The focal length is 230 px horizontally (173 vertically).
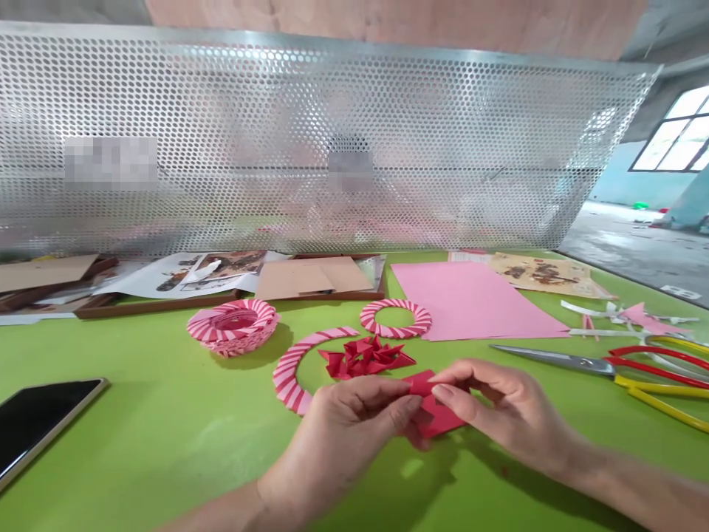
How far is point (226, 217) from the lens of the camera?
965 mm

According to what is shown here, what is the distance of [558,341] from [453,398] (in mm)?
252

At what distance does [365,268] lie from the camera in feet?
1.654

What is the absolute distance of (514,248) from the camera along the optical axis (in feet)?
2.170

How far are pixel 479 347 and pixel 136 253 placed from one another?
83.4 centimetres

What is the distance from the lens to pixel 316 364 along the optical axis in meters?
0.282

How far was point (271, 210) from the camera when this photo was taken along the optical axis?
1.053m

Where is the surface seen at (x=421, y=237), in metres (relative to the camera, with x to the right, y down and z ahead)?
(0.229, -0.127, 0.771)

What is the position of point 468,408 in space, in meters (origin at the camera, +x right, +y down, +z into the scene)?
(0.077, 0.129, 0.154)

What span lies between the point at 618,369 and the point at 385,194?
100.1 centimetres

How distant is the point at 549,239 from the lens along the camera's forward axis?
622 mm

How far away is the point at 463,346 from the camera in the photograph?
301mm

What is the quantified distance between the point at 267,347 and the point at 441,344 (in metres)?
0.230

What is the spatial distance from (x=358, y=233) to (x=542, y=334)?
61.4 cm

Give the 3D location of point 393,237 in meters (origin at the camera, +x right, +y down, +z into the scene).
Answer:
(0.133, -0.126, 0.774)

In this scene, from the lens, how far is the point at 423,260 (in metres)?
0.579

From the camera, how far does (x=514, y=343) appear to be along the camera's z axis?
0.989 ft

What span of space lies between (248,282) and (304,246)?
0.839 feet
